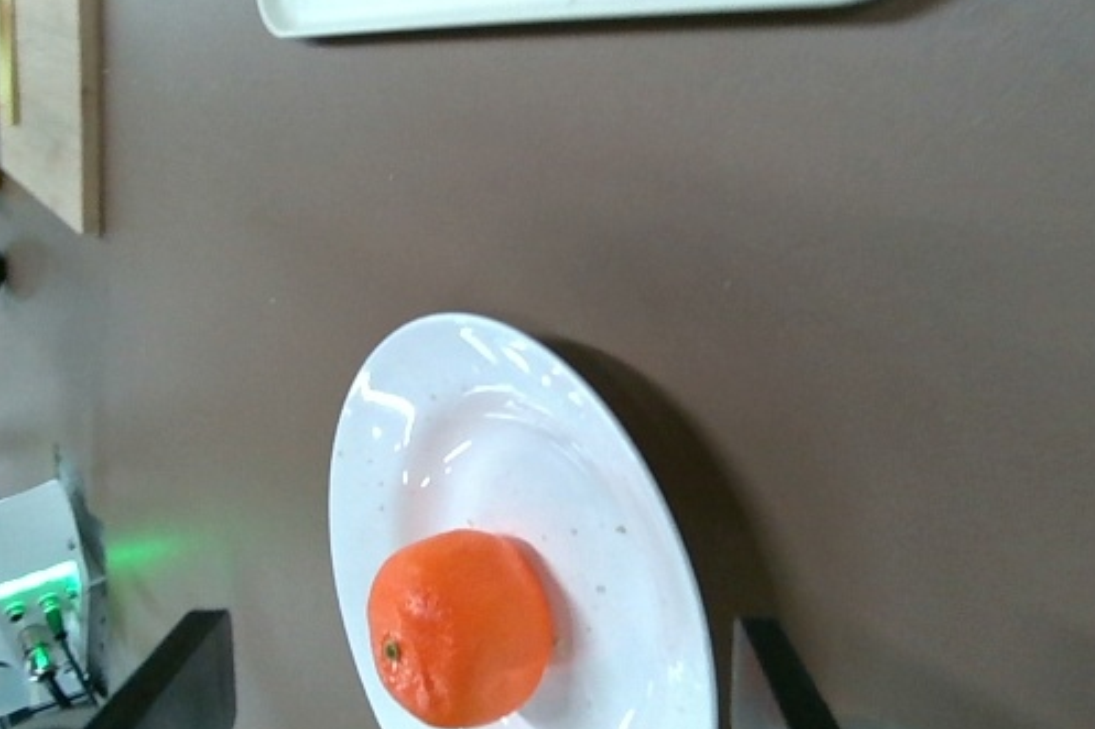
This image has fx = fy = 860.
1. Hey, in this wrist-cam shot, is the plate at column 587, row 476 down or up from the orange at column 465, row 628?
up
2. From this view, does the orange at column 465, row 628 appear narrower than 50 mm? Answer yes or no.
No.
